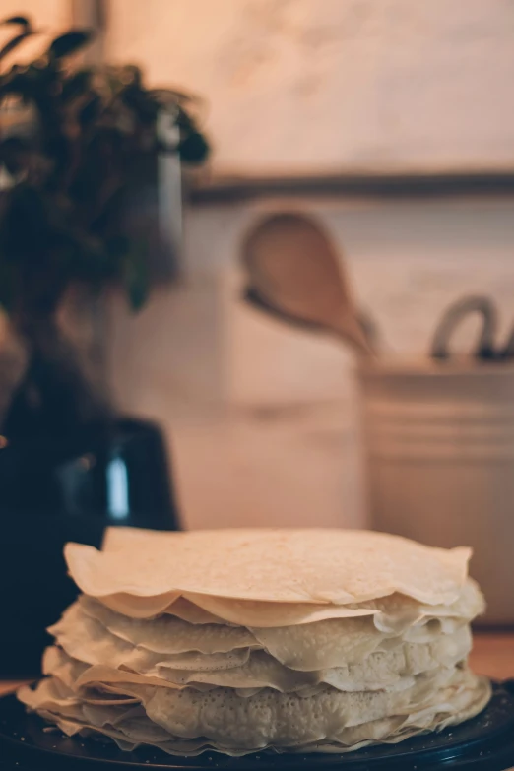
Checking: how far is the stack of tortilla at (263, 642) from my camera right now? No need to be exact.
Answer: approx. 58 cm
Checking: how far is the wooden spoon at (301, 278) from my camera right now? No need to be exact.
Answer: approx. 95 cm
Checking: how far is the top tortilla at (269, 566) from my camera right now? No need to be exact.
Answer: approx. 62 cm
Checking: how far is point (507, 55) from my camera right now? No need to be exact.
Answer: approx. 105 cm
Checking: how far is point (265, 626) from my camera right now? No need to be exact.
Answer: approx. 58 cm
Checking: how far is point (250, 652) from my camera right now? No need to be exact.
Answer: approx. 58 cm
